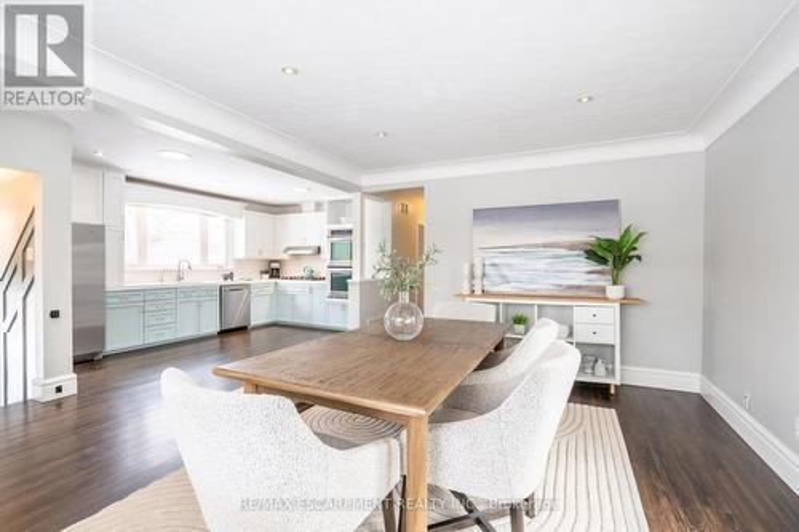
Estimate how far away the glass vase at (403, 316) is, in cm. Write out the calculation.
Edge pixels: (403, 291), (403, 341)
Physical size ≈ 30.0 cm
Size in pixels = 341 − 291 = 50 px
Focal length ≈ 360 px
Distance from the camera = focal length × physical size ÷ size in pixels = 360 × 30.0 ÷ 50 = 216.0 cm
